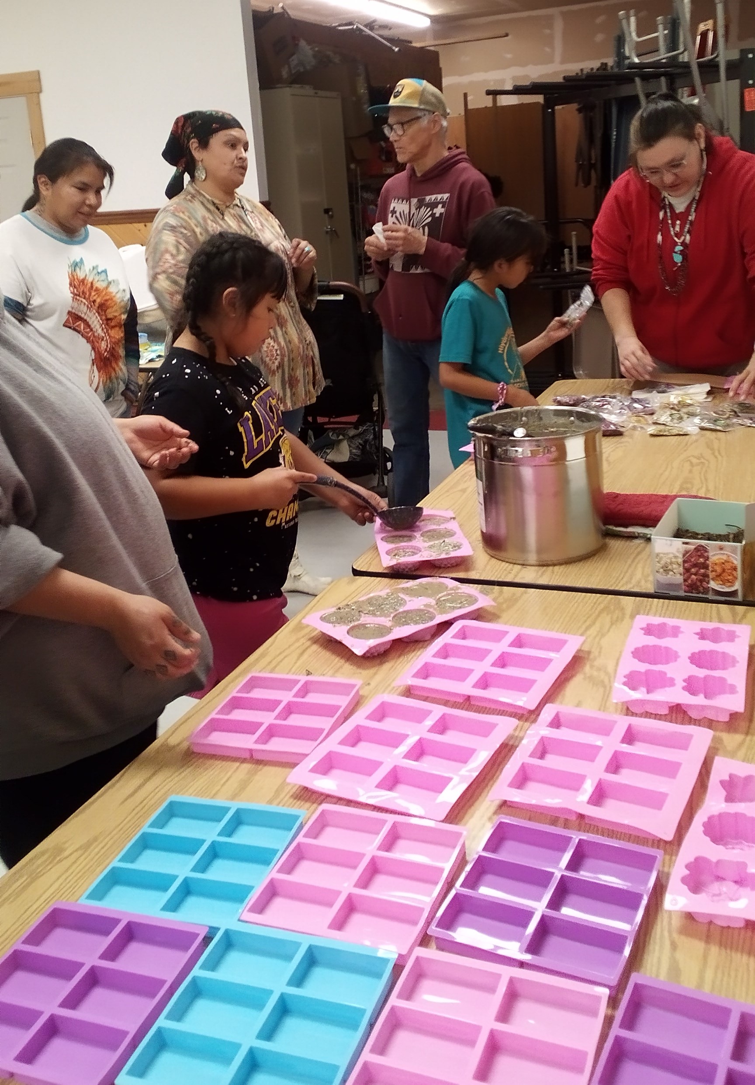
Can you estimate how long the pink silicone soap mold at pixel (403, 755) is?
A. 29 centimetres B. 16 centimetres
A.
